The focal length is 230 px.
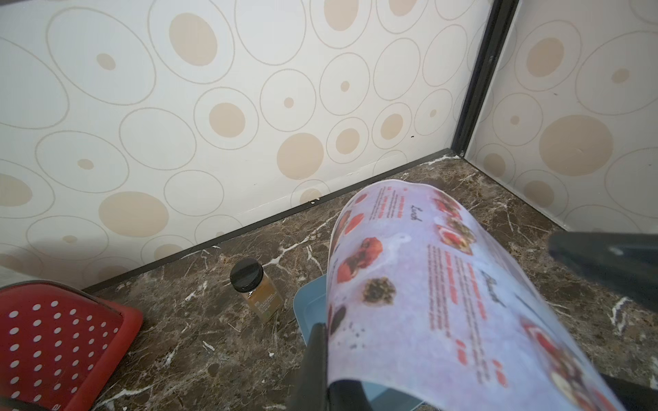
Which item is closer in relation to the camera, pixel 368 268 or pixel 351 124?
pixel 368 268

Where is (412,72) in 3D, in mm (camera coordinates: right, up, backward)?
(177, 255, -472)

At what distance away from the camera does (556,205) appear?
1.536 feet

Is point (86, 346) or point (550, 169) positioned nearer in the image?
point (86, 346)

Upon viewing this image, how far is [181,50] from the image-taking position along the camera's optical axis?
0.32 metres

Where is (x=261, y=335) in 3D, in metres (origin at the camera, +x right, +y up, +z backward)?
(-0.101, -0.191, -0.359)

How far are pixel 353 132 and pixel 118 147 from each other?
0.42 meters

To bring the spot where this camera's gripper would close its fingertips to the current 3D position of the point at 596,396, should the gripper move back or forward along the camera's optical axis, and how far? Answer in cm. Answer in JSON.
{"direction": "back", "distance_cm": 3.6}

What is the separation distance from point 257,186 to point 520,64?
0.58m

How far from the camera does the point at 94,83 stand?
12.17 inches

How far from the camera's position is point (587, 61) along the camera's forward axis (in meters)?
0.37

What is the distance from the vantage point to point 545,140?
1.488ft

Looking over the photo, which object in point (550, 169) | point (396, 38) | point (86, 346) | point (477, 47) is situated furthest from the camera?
point (477, 47)

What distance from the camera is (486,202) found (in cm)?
47.3

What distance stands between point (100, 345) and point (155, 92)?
0.35m

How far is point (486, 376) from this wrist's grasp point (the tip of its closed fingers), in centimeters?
5.8

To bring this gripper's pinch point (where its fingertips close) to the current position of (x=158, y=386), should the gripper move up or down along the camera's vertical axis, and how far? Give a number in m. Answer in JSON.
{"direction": "down", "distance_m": 0.194}

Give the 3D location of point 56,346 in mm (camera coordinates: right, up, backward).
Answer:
(-329, -161, -280)

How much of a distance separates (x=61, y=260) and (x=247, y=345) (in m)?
0.40

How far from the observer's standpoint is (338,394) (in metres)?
0.06

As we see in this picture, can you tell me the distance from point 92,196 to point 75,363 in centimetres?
23.9

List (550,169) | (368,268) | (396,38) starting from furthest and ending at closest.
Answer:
(550,169) → (396,38) → (368,268)

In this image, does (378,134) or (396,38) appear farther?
(378,134)

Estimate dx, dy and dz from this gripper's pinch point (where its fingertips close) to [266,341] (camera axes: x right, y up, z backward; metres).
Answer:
(-0.092, -0.145, -0.257)

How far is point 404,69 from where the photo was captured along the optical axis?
463mm

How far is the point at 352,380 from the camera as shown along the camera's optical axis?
66mm

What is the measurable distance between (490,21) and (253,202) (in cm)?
59.6
